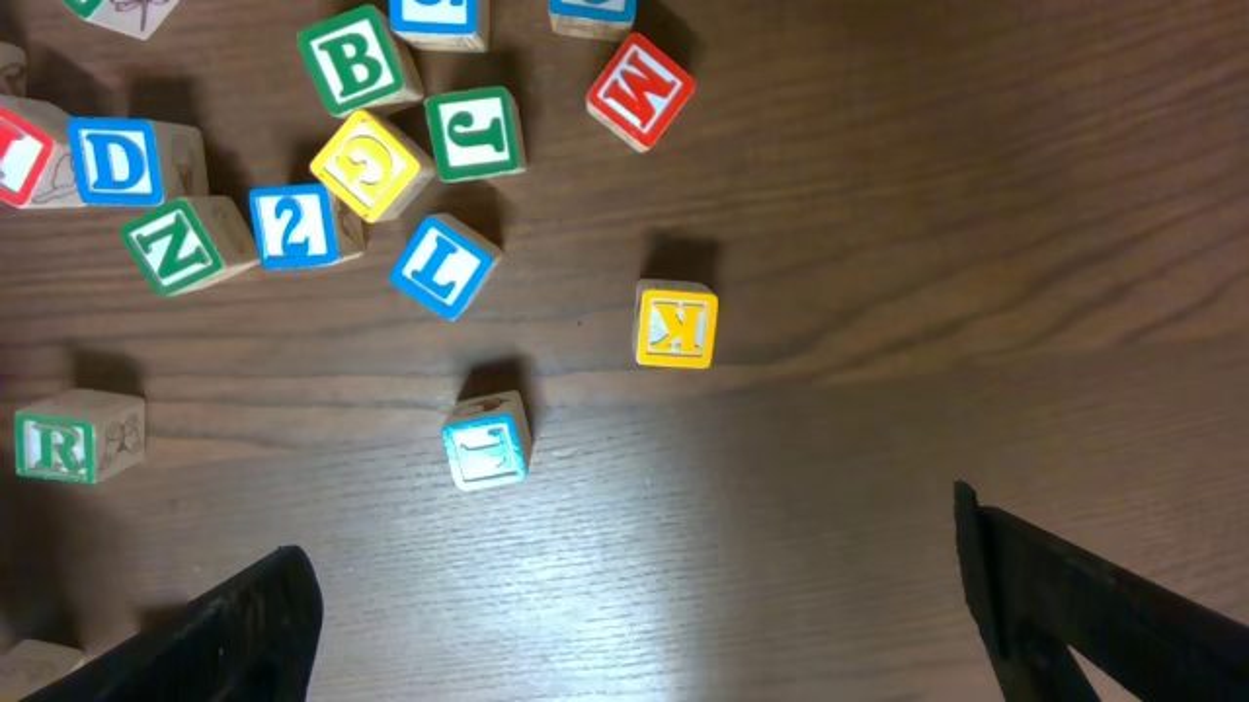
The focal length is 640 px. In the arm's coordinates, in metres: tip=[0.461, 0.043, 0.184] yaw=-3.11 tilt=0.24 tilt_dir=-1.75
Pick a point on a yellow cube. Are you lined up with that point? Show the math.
Yellow cube: at (375, 168)
Spot straight below the gripper: (599, 343)
Error right in the image ≈ -0.083 m
Error up in the image ≈ 0.072 m
Image right, in the arm's axes = (cos(yaw), sin(yaw)) = (cos(-3.11), sin(-3.11)) = (-1.000, -0.032)
Image up, in the arm's axes = (-sin(yaw), cos(yaw)) = (0.032, -1.000)
Move = error right · image right + error up · image up = -0.083 · (-1.000, -0.032) + 0.072 · (0.032, -1.000) = (0.085, -0.069) m
Target = tip + move = (0.461, 0.043) + (0.085, -0.069) = (0.546, -0.026) m
Distance to move = √(0.085² + (-0.069)²) = 0.109 m
Lined up (within 0.02 m)? 0.109 ≥ 0.02, so no
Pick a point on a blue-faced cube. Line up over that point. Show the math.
Blue-faced cube: at (488, 439)
Spot straight below the gripper: (599, 343)
Error right in the image ≈ -0.046 m
Error up in the image ≈ -0.035 m
Image right, in the arm's axes = (cos(yaw), sin(yaw)) = (cos(-3.11), sin(-3.11)) = (-1.000, -0.032)
Image up, in the arm's axes = (-sin(yaw), cos(yaw)) = (0.032, -1.000)
Move = error right · image right + error up · image up = -0.046 · (-1.000, -0.032) + (-0.035) · (0.032, -1.000) = (0.045, 0.036) m
Target = tip + move = (0.461, 0.043) + (0.045, 0.036) = (0.506, 0.079) m
Distance to move = √(0.045² + 0.036²) = 0.058 m
Lined up already (within 0.02 m)? 0.058 ≥ 0.02, so no
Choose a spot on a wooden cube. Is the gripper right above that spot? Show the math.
Wooden cube: at (80, 429)
Spot straight below the gripper: (599, 343)
Error right in the image ≈ -0.208 m
Error up in the image ≈ -0.028 m
Image right, in the arm's axes = (cos(yaw), sin(yaw)) = (cos(-3.11), sin(-3.11)) = (-1.000, -0.032)
Image up, in the arm's axes = (-sin(yaw), cos(yaw)) = (0.032, -1.000)
Move = error right · image right + error up · image up = -0.208 · (-1.000, -0.032) + (-0.028) · (0.032, -1.000) = (0.207, 0.035) m
Target = tip + move = (0.461, 0.043) + (0.207, 0.035) = (0.668, 0.078) m
Distance to move = √(0.207² + 0.035²) = 0.210 m
Lined up (within 0.02 m)? 0.210 ≥ 0.02, so no
